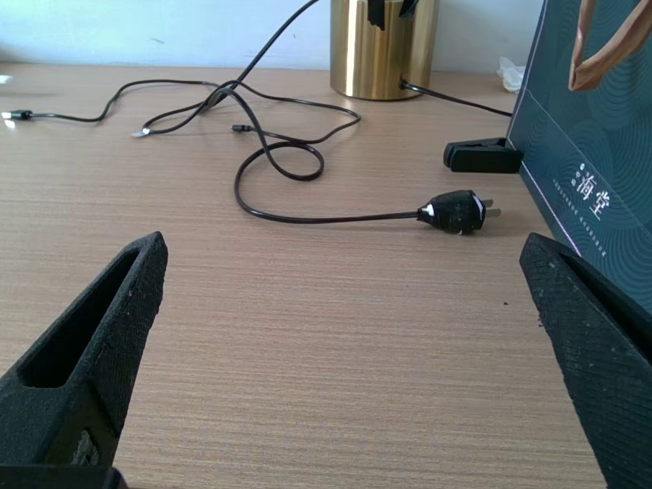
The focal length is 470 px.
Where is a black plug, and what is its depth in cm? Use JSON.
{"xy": [455, 211], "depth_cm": 30.4}
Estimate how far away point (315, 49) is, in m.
0.585
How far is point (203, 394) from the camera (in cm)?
21.9
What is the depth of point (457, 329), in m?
0.249
